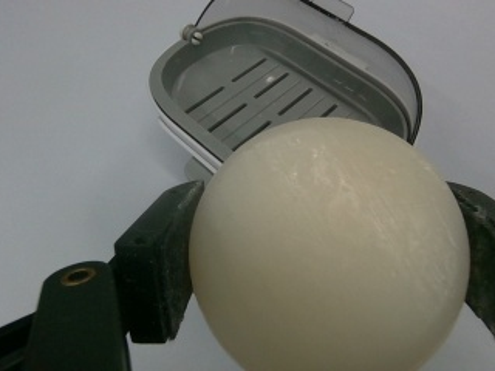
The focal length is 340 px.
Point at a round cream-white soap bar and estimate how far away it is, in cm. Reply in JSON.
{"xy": [330, 257], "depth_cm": 7.0}
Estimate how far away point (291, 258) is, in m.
0.072
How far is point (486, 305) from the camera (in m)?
0.075
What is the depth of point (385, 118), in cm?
16.3
